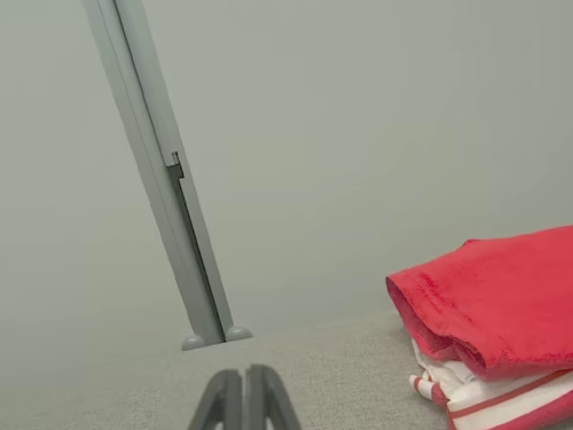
Prompt: Is the surface at (135, 318) less than 49 in away from where the picture was taken? Write 1 for yes and 0 for no.
Response: 1

Prompt: Estimate how far from the lens the surface at (186, 313) is.
Response: 33 in.

Prompt: Can you tell if the surface at (84, 179) is more than 10 in away from the camera? Write 1 for yes and 0 for no.
Response: 1

Prompt: Camera distance of the surface at (549, 268)?
Response: 14 in.

